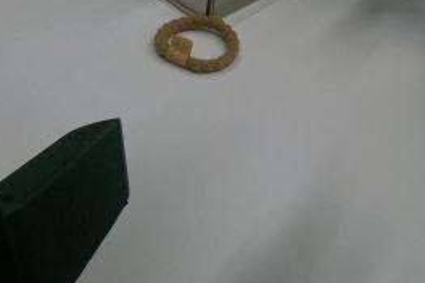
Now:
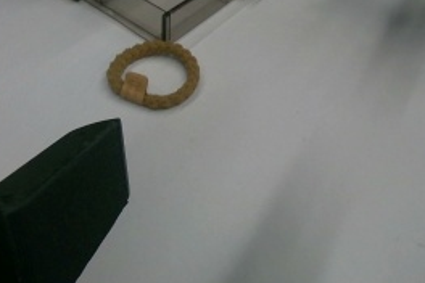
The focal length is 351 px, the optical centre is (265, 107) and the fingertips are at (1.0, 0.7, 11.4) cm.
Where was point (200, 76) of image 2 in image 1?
[239, 48]
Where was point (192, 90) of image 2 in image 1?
[232, 59]
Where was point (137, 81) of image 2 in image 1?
[183, 44]
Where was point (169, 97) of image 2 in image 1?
[211, 62]
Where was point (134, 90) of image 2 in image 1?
[179, 52]
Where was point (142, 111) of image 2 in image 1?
[184, 73]
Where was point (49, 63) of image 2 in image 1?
[101, 27]
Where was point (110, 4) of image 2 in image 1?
out of view
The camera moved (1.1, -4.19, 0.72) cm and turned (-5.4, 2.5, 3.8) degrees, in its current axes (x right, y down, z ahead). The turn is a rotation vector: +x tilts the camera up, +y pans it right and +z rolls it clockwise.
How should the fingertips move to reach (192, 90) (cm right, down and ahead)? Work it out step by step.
In image 1: (232, 59)
Lens distortion: small
Without the rotation = (232, 59) rotated by (5.4, -2.5, -3.8) degrees = (211, 27)
Parallax in y = 27 - 90 = -63 px
Pixels from centre = 27 - 107 = -80 px
Depth = (focal length * move down - pixels from centre * move ahead) / parallax = (351 * (-4.19) - (-80) * 0.72) / (-63) = (-1470.69 - (-57.6)) / (-63) = -1413.09 / (-63) = 22.4 cm
Right of the camera = (x - centre x) * depth / focal length = (192 - 265) * 22.4 / 351 = -4.7 cm
Down from the camera = (y - centre y) * depth / focal length = (90 - 107) * 22.4 / 351 = -1.1 cm
Offset = (right, down, depth) - fingertips = (-4.7, -1.1, 22.4) - (1.0, 0.7, 11.4) = (-5.7, -1.8, 11.0) cm
Between the fingers? no
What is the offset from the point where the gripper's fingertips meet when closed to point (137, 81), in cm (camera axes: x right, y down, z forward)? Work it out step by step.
In image 1: (183, 44)
Lens distortion: small
Without the rotation = (183, 44) rotated by (5.4, -2.5, -3.8) degrees = (159, 15)
Parallax in y = 15 - 81 = -66 px
Pixels from centre = 15 - 107 = -92 px
Depth = (focal length * move down - pixels from centre * move ahead) / parallax = (351 * (-4.19) - (-92) * 0.72) / (-66) = (-1470.69 - (-66.24)) / (-66) = -1404.45 / (-66) = 21.3 cm
Right of the camera = (x - centre x) * depth / focal length = (137 - 265) * 21.3 / 351 = -7.8 cm
Down from the camera = (y - centre y) * depth / focal length = (81 - 107) * 21.3 / 351 = -1.6 cm
Offset = (right, down, depth) - fingertips = (-7.8, -1.6, 21.3) - (1.0, 0.7, 11.4) = (-8.8, -2.3, 9.9) cm
Between the fingers? no
